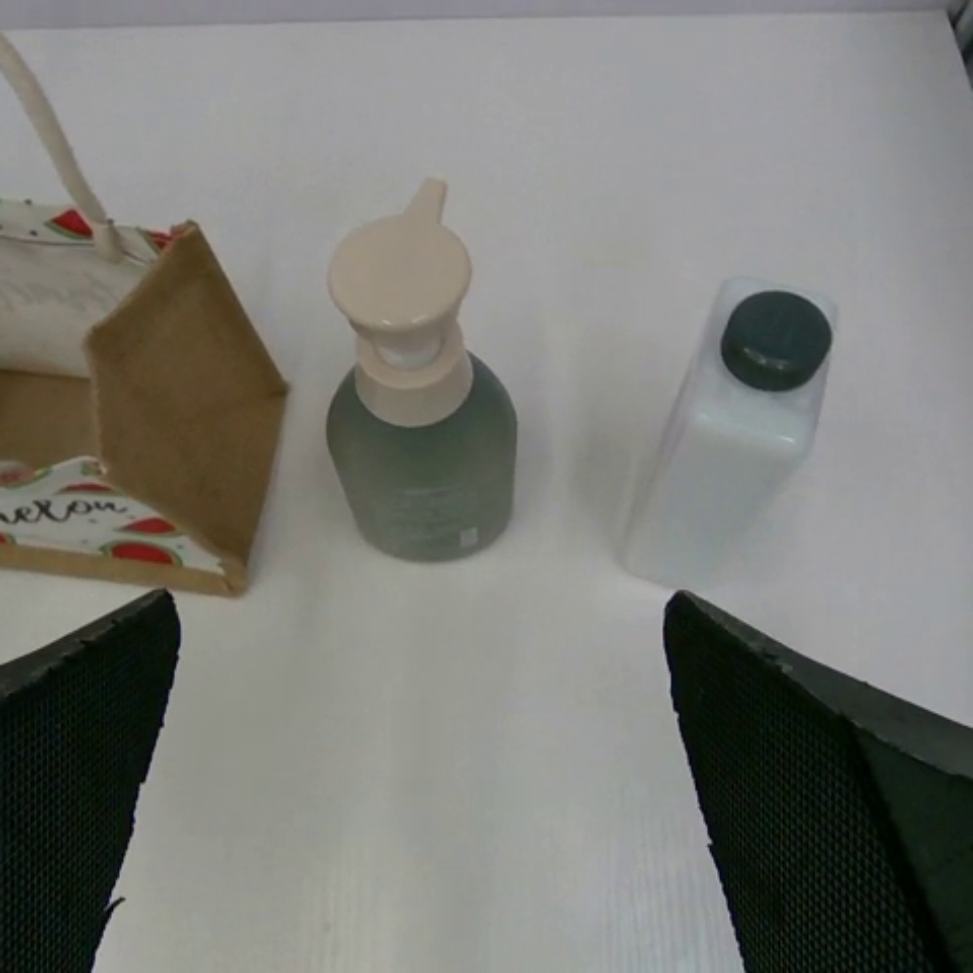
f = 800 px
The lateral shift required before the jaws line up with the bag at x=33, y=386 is 248 millimeters to the left.
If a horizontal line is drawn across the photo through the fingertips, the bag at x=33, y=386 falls above it.
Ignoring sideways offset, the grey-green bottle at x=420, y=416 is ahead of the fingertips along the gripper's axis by 142 millimeters.
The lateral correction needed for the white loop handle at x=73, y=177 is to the left.
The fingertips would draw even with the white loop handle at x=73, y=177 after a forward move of 234 millimeters.
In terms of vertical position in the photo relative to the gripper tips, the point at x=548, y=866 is further down.
